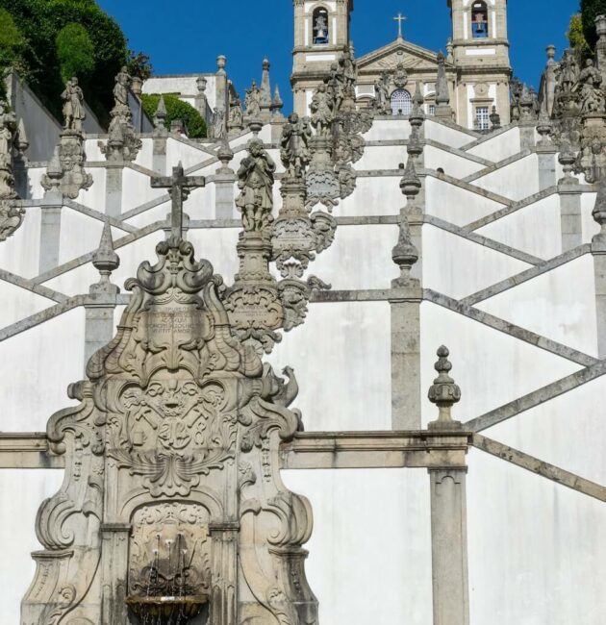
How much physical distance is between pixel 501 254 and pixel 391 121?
16777 mm

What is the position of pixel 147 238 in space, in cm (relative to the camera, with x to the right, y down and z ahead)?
(-306, -145, 2553)

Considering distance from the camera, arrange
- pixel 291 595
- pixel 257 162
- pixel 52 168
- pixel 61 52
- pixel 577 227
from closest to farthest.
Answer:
pixel 291 595 → pixel 257 162 → pixel 577 227 → pixel 52 168 → pixel 61 52

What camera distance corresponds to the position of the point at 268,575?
13.4 meters

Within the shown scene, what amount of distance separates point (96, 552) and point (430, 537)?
3479mm

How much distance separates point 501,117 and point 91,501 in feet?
219

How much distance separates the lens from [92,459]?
45.1 feet

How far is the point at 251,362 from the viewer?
1377cm

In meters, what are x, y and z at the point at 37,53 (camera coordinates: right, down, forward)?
(-8.90, -8.68, 43.44)

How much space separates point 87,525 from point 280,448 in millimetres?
2180

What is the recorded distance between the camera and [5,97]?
37.9 metres

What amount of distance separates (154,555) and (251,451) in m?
1.50

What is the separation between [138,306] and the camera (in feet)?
46.1

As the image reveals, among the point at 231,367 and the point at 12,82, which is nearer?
the point at 231,367

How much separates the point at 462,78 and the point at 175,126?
34.7 metres

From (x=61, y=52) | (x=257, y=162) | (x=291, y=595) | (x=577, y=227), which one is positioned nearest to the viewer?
(x=291, y=595)

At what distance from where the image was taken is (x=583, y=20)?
144ft

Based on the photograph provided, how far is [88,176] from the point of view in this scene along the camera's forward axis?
3397 cm

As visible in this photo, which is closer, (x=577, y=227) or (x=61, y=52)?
(x=577, y=227)

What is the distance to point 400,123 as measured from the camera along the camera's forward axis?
40.2 metres

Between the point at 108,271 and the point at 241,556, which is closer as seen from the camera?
the point at 241,556

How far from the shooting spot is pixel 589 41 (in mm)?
44125

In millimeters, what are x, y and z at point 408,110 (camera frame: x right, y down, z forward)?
(6083, -11694, 74938)
